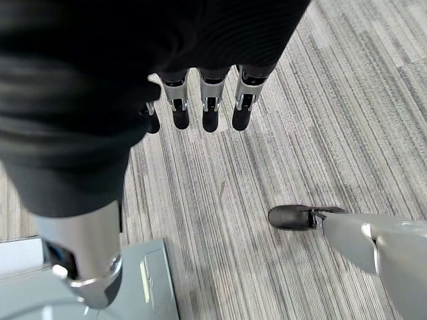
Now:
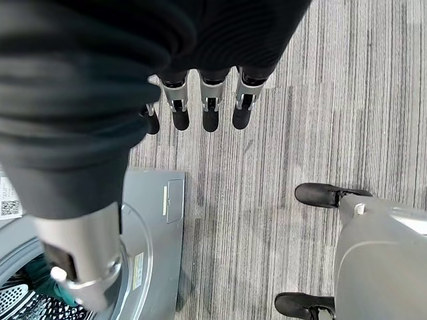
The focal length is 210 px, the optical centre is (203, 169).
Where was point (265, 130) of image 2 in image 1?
[233, 169]
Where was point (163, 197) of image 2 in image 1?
[141, 280]
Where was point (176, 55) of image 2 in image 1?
on the gripper
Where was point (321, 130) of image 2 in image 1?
[284, 154]
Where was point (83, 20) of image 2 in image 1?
on the gripper
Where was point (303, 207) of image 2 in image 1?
[301, 237]
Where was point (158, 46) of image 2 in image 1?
on the gripper
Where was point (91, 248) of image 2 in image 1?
on the gripper
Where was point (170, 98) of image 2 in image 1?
on the gripper
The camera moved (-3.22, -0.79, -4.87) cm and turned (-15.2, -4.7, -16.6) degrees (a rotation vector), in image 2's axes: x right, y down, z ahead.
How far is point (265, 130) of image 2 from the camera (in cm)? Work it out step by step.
In image 1: (233, 169)
Lens distortion: small
Corrected for the turn = (233, 169) rotated by (15.2, 4.7, 16.6) degrees = (259, 124)
Parallax in x = 259 - 265 = -6 px, too small to triangulate
Depth by eye: about 63.3 cm
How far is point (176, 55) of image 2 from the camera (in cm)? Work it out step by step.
In image 1: it moves with the camera, so can't triangulate
Depth by eye: about 6.7 cm
